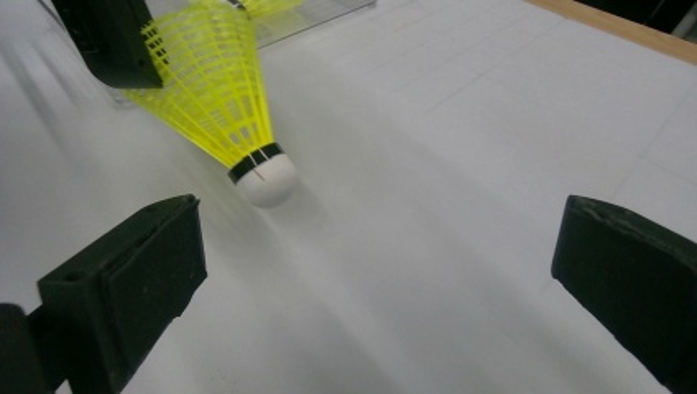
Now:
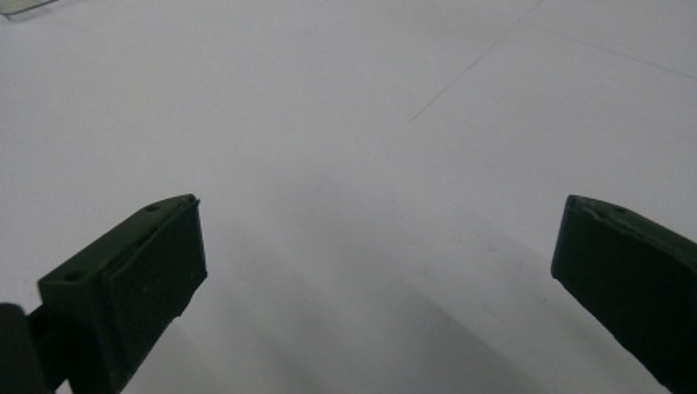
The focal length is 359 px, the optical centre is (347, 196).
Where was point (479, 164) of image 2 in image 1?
[623, 366]
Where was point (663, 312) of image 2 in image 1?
on the gripper
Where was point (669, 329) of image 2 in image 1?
on the gripper
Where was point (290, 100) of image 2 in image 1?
[410, 249]
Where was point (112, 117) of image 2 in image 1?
[230, 251]
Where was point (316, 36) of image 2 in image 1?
[428, 159]
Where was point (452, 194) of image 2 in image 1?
out of view
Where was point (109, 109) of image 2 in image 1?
[225, 238]
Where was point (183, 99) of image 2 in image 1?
[299, 233]
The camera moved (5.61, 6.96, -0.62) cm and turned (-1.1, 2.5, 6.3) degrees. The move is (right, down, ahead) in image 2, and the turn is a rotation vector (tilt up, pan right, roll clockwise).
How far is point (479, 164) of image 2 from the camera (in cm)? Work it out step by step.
Same point in image 1: (623, 366)
Lens distortion: small
With the camera's turn undone = (623, 366) rotated by (1.1, -2.5, -6.3) degrees = (613, 323)
Disparity in y = 323 - 164 = 159 px
Pixels from centre = 323 - 196 = 127 px
Depth = (focal length × move down - pixels from centre × move ahead) / disparity = (359 × 6.96 - 127 × (-0.62)) / 159 = (2498.64 - (-78.74)) / 159 = 2577.38 / 159 = 16.2 cm
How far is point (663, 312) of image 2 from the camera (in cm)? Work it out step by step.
Same point in image 1: it moves with the camera, so can't triangulate
Estimated depth ≈ 6.4 cm
